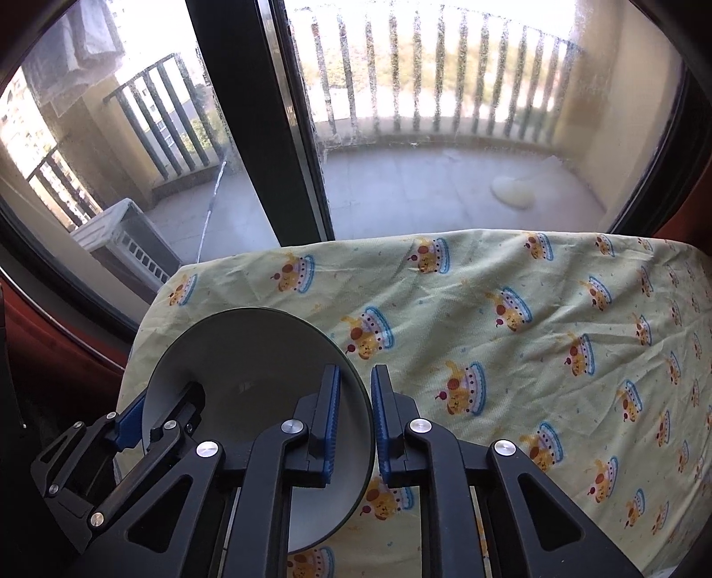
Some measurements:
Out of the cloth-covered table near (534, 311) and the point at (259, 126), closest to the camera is the cloth-covered table near (534, 311).
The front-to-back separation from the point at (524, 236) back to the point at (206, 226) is 118.2 cm.
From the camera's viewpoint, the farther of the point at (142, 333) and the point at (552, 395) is the point at (142, 333).
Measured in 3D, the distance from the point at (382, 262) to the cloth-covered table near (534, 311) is 13.6 cm.
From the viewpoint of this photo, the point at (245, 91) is 20.0 cm away.
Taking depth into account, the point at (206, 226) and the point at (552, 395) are 169.8 cm apart.
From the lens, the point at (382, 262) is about 22.4 cm away.
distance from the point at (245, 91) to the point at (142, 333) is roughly 26.0 cm
